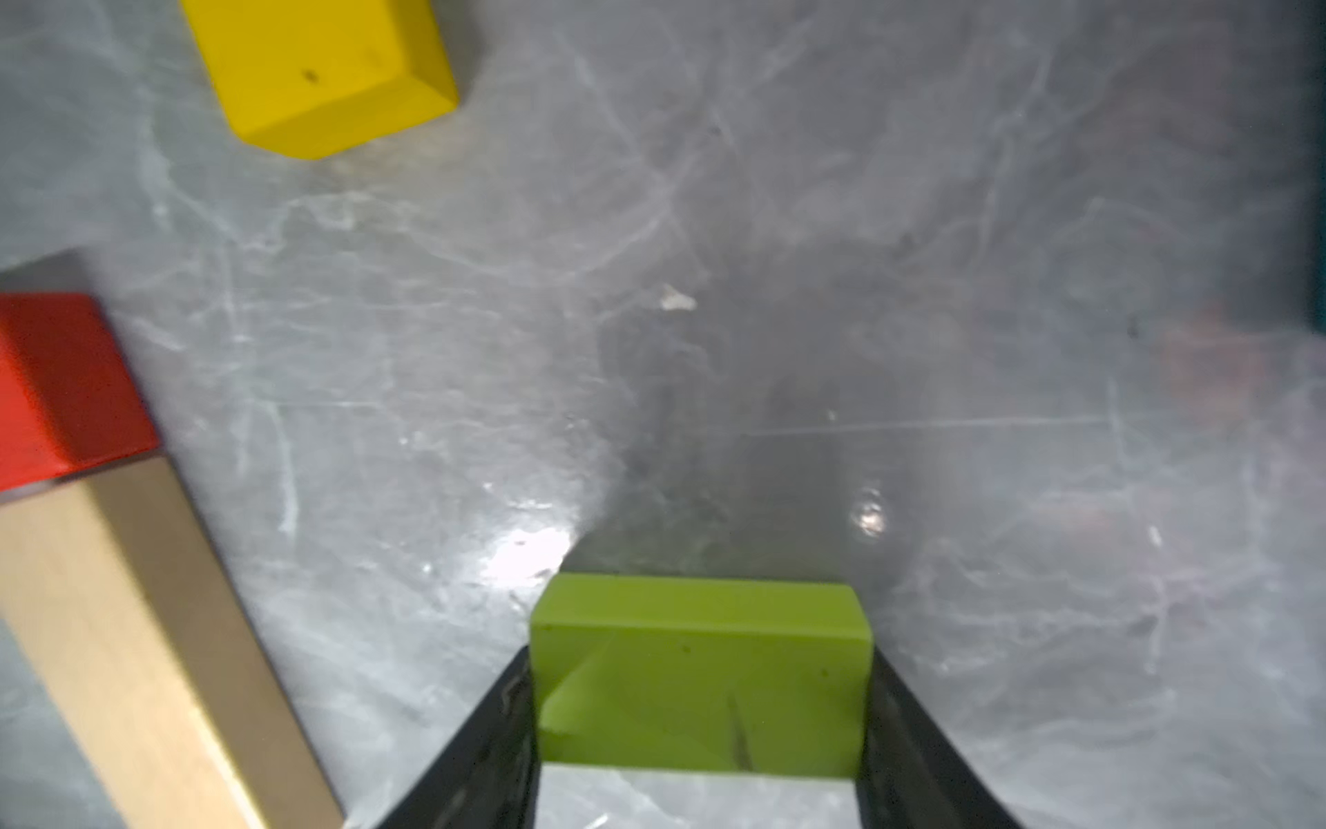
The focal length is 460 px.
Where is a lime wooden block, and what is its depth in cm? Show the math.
Location: (693, 675)
Edge pixels: (532, 668), (867, 682)
Size in the image = sqrt((867 - 532)^2 + (682 - 668)^2) = 335 px
Actual size ≈ 5.8 cm
Depth = focal length * actual size / size in the image = 460 * 5.8 / 335 = 8.0 cm
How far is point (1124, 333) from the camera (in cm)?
8.1
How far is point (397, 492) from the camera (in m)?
0.09
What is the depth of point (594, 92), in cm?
7.6
